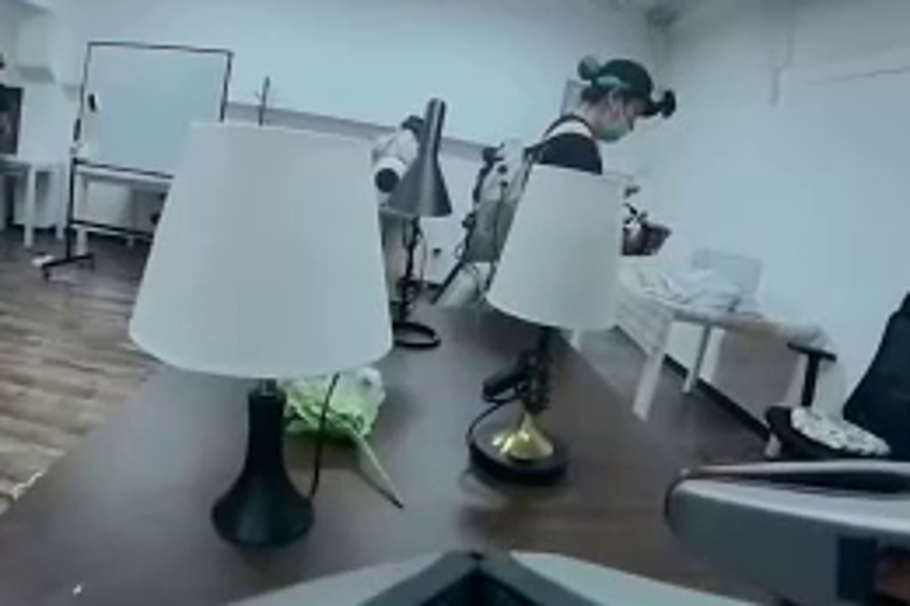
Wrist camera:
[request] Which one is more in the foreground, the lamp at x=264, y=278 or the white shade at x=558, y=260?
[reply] That would be the lamp.
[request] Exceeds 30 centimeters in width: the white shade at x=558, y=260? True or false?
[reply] false
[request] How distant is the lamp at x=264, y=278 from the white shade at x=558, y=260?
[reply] That's roughly 32 centimeters.
